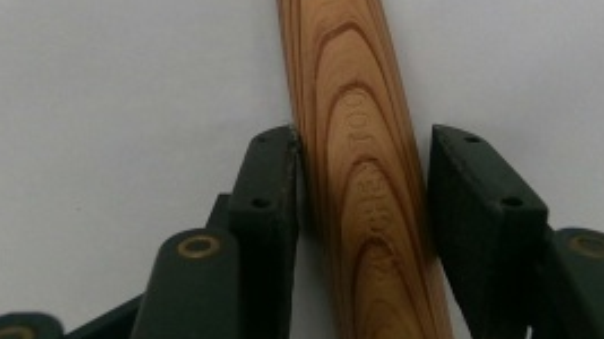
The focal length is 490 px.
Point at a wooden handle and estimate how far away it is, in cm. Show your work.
Position in the image: (363, 172)
Edges: (303, 152), (410, 131)
Span in pixels = √((410 − 303)² + (152 − 131)²) = 109 px
True span ≈ 2.0 cm
Distance from the camera = focal length × true span / span in pixels = 490 × 2.0 / 109 = 9.0 cm
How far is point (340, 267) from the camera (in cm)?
8.5
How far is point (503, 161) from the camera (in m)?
0.079
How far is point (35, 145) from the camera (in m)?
0.111
